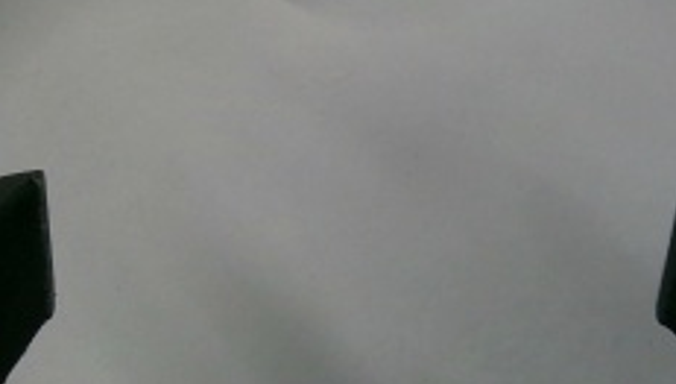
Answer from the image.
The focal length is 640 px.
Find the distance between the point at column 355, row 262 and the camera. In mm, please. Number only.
172
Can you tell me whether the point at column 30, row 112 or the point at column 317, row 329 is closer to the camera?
point at column 317, row 329
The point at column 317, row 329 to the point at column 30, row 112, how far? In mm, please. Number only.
133
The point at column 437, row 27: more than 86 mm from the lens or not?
Yes.
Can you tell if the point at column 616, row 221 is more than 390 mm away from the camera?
No.
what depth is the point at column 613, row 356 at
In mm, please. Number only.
152
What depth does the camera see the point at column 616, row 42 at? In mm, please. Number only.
198
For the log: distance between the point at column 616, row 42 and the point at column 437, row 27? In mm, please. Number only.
54
